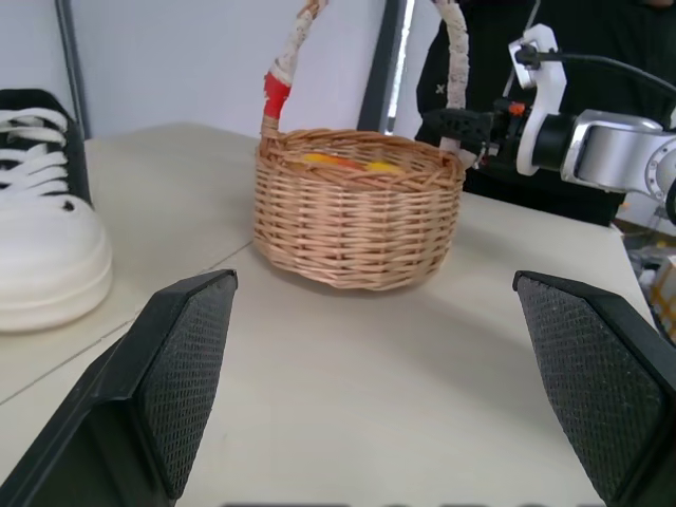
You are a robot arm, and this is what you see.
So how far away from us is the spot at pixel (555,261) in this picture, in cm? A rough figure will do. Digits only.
47
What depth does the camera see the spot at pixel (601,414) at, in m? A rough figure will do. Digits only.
0.07
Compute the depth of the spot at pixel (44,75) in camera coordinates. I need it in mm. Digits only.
794
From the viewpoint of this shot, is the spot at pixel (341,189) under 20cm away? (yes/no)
No.
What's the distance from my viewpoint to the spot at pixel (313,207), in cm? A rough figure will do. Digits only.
32
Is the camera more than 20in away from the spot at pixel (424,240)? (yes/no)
No.
